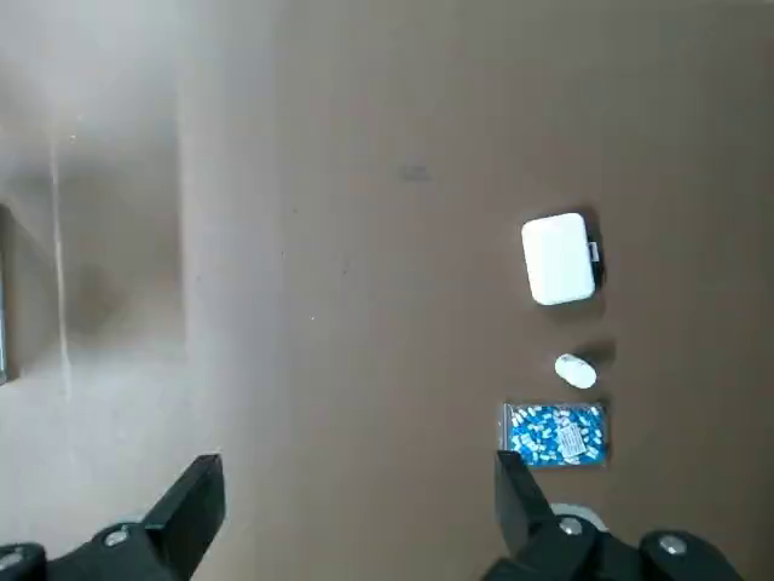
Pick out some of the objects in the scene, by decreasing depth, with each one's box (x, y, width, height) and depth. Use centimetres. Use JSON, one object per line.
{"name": "blue and white packet", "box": [499, 403, 109, 64], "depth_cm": 61.5}
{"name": "small white cylinder", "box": [555, 353, 42, 37], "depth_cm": 57.5}
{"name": "white rounded square box", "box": [521, 213, 74, 93], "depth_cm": 57.3}

